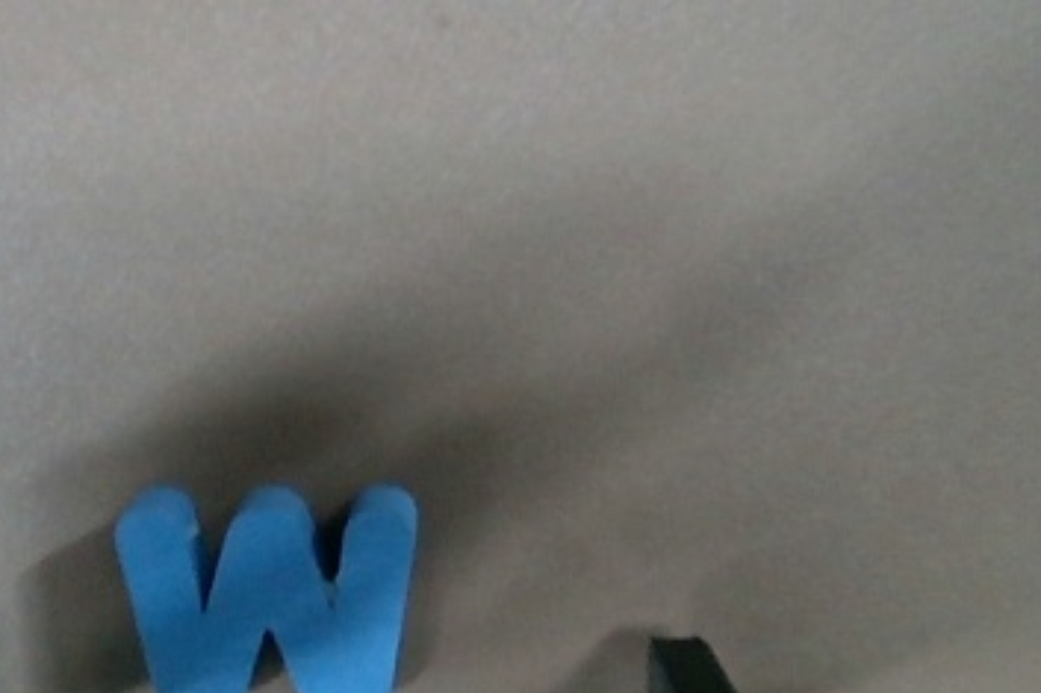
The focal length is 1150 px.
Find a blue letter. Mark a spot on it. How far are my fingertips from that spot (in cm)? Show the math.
Where the fingertips would meet: pixel (314, 655), depth ~ 16.4 cm
Blue letter: pixel (202, 632), depth ~ 14.6 cm
Forward = object depth - fingertip depth = 14.6 - 16.4 = -1.8 cm
Right of the fingertips ~ -1.3 cm
Down from the fingertips ~ -0.9 cm
Total distance = sqrt(forward**2 + right**2 + down**2) = sqrt((-1.8)**2 + (-1.3)**2 + (-0.9)**2) = 2.4 cm
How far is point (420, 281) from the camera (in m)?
0.147
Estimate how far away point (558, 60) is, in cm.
14.1
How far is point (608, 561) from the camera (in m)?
0.152
